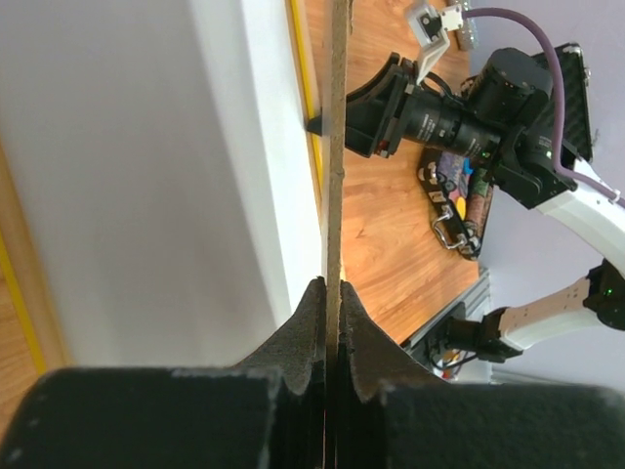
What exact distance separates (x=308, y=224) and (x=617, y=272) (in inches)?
16.22

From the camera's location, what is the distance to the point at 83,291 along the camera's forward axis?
1.038 ft

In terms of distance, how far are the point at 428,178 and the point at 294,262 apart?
13.64 inches

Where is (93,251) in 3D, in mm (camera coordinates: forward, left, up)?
(322, 163, -13)

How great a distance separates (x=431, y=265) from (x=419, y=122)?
0.406 metres

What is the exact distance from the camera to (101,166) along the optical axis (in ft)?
1.068

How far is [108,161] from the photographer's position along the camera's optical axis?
1.082 feet

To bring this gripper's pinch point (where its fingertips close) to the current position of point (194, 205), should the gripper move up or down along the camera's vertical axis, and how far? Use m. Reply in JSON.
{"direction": "up", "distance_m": 0.045}

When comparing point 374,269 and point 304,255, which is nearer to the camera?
point 304,255

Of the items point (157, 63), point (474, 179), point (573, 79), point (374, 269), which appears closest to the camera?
point (157, 63)

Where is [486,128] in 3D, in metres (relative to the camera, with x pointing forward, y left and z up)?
(0.446, -0.189, 0.114)

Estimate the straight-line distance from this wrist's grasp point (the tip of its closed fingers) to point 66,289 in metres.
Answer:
0.242

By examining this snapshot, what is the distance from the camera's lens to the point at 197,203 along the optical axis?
1.284ft

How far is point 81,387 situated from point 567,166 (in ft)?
1.721

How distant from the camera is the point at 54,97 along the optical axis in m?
0.300

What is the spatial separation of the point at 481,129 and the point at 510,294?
0.758 m

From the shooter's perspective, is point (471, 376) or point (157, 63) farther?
point (471, 376)

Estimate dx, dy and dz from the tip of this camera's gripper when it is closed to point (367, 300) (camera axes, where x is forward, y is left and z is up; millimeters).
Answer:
(470, -75, -79)

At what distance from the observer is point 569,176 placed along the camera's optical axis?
17.30 inches

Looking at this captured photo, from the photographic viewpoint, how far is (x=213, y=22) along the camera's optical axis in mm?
402

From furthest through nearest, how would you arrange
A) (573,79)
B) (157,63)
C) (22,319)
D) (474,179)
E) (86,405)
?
(474,179)
(573,79)
(157,63)
(22,319)
(86,405)

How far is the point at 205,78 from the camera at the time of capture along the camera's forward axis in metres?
0.396

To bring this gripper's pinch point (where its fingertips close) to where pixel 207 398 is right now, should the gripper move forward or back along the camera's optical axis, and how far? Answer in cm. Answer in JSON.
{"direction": "back", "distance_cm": 11.6}

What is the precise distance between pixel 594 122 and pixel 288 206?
76.5 centimetres

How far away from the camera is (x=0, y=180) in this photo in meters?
0.277

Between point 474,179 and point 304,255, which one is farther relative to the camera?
point 474,179

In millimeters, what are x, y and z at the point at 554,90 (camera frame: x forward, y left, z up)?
(398, -236, 141)
